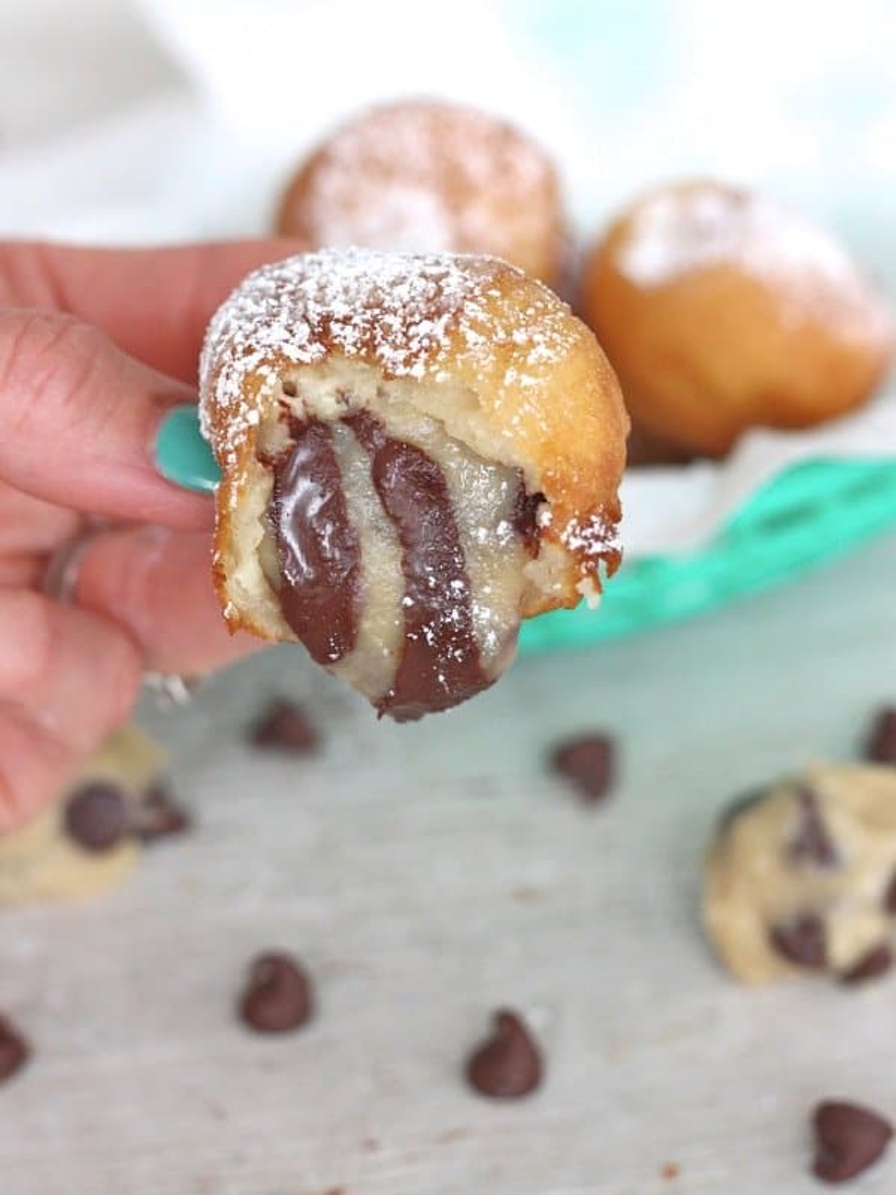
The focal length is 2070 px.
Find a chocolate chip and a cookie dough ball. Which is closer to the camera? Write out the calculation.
Chocolate chip: at (505, 1059), depth ≈ 24.9 cm
Cookie dough ball: at (406, 465), depth ≈ 18.7 cm
Comparison: 18.7 < 24.9
Closer: cookie dough ball
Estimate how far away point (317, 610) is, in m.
0.19
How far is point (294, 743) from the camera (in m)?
0.29
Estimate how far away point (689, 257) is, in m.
0.29
